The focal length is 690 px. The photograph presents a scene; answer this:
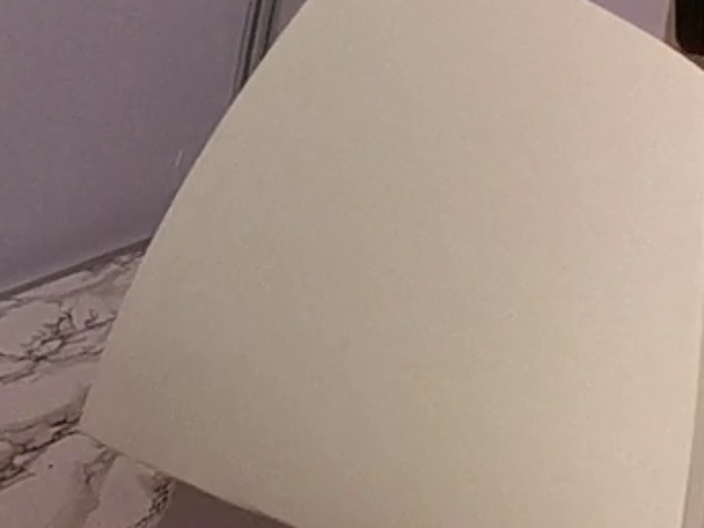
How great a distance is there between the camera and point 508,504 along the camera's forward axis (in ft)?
0.32

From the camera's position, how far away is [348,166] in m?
0.12

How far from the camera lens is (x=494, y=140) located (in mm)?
127

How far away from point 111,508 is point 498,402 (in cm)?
41.9

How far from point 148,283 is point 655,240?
0.09 m

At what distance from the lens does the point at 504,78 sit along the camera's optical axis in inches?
5.29

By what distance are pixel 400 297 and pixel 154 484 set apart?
0.42m

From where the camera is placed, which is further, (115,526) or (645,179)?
(115,526)

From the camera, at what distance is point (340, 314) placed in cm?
10.8

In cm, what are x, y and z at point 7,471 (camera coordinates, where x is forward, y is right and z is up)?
(45.2, -25.5, -15.0)

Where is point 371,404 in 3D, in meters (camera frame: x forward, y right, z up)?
(0.103, 0.003, -0.021)

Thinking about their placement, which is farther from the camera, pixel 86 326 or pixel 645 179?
pixel 86 326

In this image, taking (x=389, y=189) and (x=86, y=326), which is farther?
(x=86, y=326)

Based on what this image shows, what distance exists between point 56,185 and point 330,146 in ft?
2.23

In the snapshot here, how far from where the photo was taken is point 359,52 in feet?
0.43

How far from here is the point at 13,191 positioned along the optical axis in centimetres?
66.3

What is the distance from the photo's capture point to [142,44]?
74.5 centimetres

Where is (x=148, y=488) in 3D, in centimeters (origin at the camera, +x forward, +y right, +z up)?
(47.1, -15.0, -16.1)

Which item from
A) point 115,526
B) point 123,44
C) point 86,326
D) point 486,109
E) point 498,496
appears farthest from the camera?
point 123,44

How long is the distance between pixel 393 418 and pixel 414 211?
36 millimetres

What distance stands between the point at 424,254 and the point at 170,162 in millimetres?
802

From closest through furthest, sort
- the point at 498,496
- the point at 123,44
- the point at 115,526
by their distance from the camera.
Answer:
the point at 498,496 < the point at 115,526 < the point at 123,44

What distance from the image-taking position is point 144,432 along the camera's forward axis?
9.8 cm
